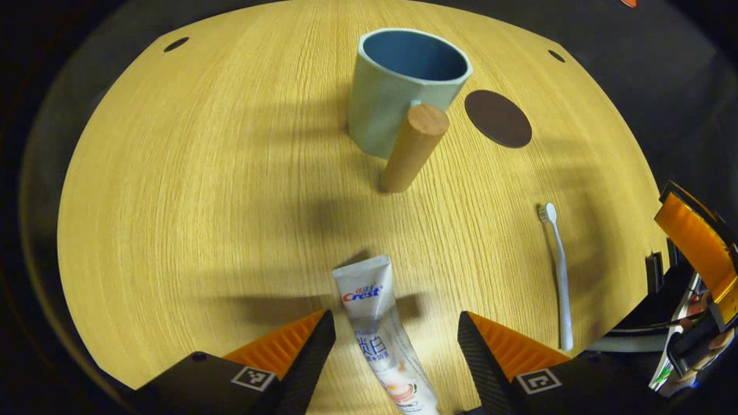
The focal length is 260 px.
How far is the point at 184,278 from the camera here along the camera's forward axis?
166mm

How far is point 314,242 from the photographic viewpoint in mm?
190

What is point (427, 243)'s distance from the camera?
198mm

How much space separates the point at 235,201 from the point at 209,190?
3.2 cm

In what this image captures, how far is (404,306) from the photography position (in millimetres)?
179

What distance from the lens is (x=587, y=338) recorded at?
0.176m

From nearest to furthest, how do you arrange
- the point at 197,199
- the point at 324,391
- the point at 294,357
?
the point at 294,357 < the point at 324,391 < the point at 197,199

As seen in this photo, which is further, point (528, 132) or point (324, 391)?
point (528, 132)

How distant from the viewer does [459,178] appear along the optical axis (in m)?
0.223

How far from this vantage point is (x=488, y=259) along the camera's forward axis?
19.9cm

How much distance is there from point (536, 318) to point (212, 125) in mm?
400

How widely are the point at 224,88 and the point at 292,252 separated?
0.784 feet

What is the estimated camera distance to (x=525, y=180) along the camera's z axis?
233 mm

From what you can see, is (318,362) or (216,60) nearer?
(318,362)

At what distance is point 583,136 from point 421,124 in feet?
1.218

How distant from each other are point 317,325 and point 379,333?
0.049m

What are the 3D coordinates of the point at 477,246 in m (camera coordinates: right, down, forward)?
(0.094, 0.039, 0.202)

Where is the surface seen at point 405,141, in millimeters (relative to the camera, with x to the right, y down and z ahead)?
(20, -43, 138)

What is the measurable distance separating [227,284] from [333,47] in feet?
1.104

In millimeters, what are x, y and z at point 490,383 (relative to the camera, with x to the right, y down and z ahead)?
(50, 86, 73)

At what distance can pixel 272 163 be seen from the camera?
20.8 cm

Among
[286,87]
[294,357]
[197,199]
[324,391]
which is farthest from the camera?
[286,87]

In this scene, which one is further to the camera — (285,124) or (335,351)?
(285,124)
